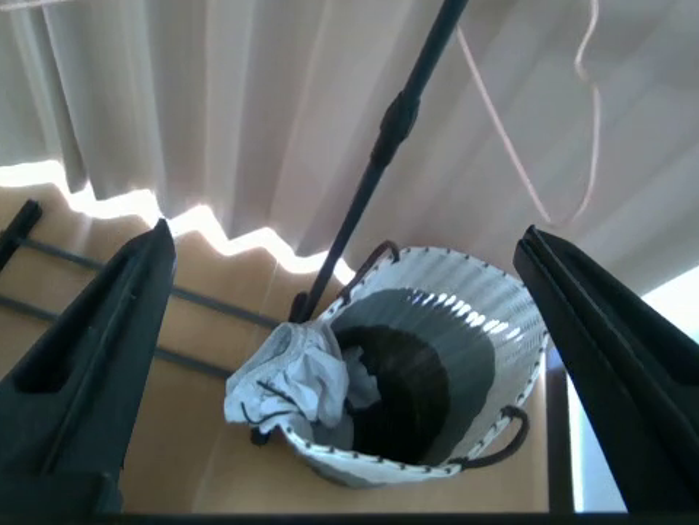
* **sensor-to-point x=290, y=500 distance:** 989 mm
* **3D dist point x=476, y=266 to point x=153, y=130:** 719 mm
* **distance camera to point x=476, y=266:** 910 mm
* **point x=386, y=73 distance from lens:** 818 mm
